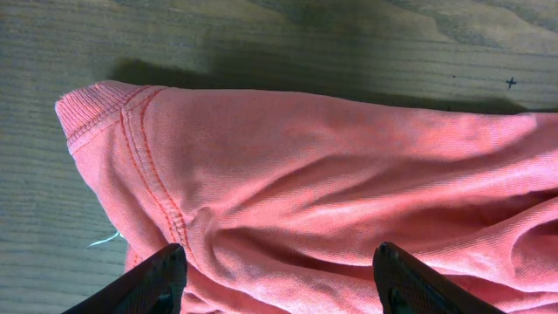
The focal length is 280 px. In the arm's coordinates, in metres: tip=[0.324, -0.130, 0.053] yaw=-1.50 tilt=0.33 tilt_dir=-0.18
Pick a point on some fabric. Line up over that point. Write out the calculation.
Fabric: at (275, 179)
Spot straight below the gripper: (270, 212)
Error right in the image ≈ 0.002 m
Error up in the image ≈ 0.017 m
Image right, in the arm's axes = (cos(yaw), sin(yaw)) = (cos(-1.50), sin(-1.50)) = (0.071, -0.997)
Image up, in the arm's axes = (-sin(yaw), cos(yaw)) = (0.997, 0.071)
Move = error right × image right + error up × image up = 0.002 × (0.071, -0.997) + 0.017 × (0.997, 0.071) = (0.017, -0.001) m
Goal = tip + move = (0.324, -0.130) + (0.017, -0.001) = (0.341, -0.131) m
Distance to move = √(0.017² + (-0.001)²) = 0.017 m
Lined up before the move (within 0.02 m)? 0.017 < 0.02, so yes
